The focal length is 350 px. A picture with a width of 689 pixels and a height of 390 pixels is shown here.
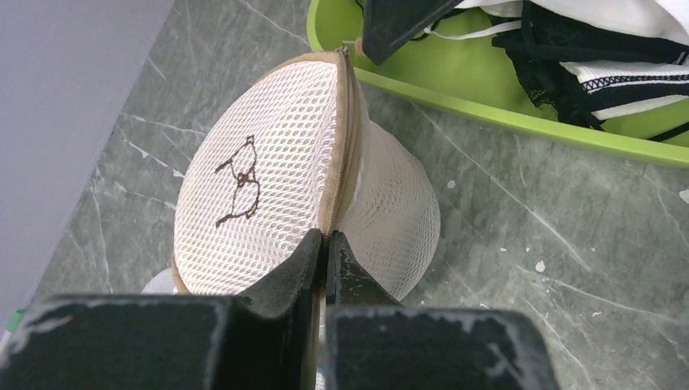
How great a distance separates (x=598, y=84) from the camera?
194 mm

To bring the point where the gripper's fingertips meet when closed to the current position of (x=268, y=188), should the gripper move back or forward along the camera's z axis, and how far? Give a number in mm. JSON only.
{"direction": "forward", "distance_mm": 41}

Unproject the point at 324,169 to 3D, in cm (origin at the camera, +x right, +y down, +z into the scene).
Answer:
(-0.9, -1.3, 16.6)

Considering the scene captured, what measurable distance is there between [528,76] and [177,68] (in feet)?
1.45

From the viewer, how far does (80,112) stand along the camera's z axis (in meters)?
0.48

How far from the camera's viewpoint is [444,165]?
12.27 inches

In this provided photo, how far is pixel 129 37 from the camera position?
48.8 cm

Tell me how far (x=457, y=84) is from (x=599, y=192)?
0.14 meters

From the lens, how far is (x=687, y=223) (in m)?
0.24

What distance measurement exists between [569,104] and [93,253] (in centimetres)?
57.3

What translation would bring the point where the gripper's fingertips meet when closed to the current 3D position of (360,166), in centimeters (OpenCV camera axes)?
(1.4, -3.2, 1.1)

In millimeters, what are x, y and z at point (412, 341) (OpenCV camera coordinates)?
(6, 13, 32)

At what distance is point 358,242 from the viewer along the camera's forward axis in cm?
18.1

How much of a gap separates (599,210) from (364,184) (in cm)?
20.1

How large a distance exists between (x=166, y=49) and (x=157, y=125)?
0.12 metres

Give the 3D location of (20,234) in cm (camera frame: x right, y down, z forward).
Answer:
(-44.8, 5.2, 48.1)

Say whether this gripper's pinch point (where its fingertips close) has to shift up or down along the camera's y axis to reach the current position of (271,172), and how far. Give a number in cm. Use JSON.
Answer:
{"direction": "up", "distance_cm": 3.1}

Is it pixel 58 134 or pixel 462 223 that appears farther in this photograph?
pixel 58 134

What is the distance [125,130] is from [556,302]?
0.56 meters

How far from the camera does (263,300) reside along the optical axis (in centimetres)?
7.7

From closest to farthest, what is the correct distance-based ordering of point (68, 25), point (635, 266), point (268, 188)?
point (268, 188), point (635, 266), point (68, 25)

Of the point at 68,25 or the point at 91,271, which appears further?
the point at 91,271

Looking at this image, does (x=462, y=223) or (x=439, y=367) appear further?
(x=462, y=223)

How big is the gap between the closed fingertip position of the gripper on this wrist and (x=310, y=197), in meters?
0.03

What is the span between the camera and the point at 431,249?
0.856 ft

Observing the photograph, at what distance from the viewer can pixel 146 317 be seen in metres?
0.03

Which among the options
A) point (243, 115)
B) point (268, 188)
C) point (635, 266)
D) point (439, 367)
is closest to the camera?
point (439, 367)
